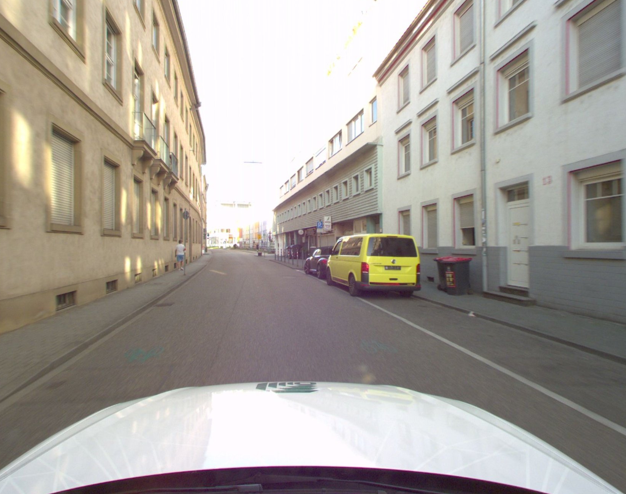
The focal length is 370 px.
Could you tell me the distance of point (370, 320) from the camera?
775 cm

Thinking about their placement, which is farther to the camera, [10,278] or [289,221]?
[289,221]

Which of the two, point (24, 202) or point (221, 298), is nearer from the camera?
point (24, 202)

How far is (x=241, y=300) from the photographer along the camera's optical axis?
10069 millimetres

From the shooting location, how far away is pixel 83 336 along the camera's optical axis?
18.8 feet

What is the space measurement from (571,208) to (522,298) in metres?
2.22

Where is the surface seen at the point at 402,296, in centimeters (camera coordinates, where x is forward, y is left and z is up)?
(1155, -266, -149)

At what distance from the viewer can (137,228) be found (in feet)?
45.4

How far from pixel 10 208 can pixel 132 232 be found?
6831 mm

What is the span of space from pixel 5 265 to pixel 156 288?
6570 millimetres

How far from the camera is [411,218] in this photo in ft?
50.6

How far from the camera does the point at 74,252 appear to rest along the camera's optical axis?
8175 mm

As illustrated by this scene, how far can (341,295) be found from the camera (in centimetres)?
1135

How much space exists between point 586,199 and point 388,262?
181 inches

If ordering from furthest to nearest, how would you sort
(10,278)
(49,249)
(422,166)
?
(422,166) > (49,249) > (10,278)

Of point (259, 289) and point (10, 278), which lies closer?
point (10, 278)

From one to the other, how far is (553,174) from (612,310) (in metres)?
2.99

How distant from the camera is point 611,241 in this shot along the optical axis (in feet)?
24.7

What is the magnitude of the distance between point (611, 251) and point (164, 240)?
16.8 meters

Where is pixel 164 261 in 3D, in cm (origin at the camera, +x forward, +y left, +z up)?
(1806, 760, -71)

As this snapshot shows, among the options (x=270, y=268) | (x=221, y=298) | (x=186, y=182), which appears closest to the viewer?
(x=221, y=298)

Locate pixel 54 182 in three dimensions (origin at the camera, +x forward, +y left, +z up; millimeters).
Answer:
(7516, 5624, 1393)

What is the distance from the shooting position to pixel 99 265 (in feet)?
31.5
